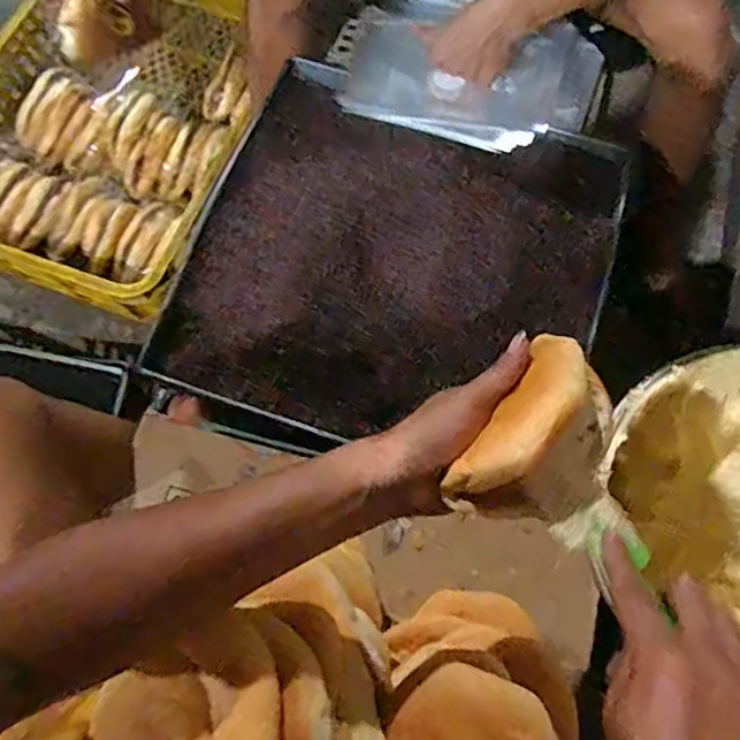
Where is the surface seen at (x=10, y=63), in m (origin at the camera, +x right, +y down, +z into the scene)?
(-0.562, -0.488, 1.118)

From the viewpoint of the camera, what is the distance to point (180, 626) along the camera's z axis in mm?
440

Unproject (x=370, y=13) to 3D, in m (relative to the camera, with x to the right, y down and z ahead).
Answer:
(0.003, -0.513, 0.952)

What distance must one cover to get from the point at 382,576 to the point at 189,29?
3.611ft

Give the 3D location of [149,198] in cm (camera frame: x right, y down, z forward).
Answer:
(-34.3, -27.4, 110.6)

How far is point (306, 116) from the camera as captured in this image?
0.856 meters

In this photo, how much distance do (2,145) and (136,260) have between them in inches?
12.97

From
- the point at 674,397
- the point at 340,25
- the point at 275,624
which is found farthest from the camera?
the point at 340,25

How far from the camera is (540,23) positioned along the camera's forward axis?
2.328 ft

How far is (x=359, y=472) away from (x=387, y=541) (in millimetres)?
280

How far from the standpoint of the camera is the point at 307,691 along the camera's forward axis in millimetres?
451

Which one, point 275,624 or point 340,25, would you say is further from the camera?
point 340,25

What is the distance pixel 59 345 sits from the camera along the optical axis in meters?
1.097

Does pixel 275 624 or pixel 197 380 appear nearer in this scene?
pixel 275 624

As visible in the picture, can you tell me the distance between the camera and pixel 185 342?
0.761 m

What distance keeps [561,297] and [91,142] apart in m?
0.790

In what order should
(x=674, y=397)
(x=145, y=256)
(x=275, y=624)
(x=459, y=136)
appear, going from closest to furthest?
(x=275, y=624)
(x=674, y=397)
(x=459, y=136)
(x=145, y=256)

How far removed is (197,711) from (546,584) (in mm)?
338

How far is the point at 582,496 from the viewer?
1.395 ft

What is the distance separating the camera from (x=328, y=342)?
749 millimetres

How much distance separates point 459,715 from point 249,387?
0.399m

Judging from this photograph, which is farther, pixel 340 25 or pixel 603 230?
pixel 340 25

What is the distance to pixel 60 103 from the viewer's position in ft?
3.755
